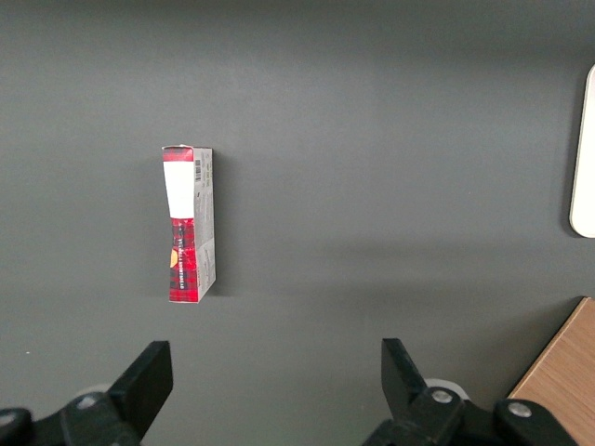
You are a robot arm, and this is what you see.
real distance the spot at pixel 257,136 to the spot at pixel 532,367 = 55.3 cm
farther of the spot at pixel 551,372 and the spot at pixel 454,413 = the spot at pixel 551,372
d(the spot at pixel 371,264, the spot at pixel 165,45) = 43.4 cm
depth reading for the spot at pixel 160,73 = 50.3 cm
the spot at pixel 165,45 distance from viewpoint = 49.7 cm
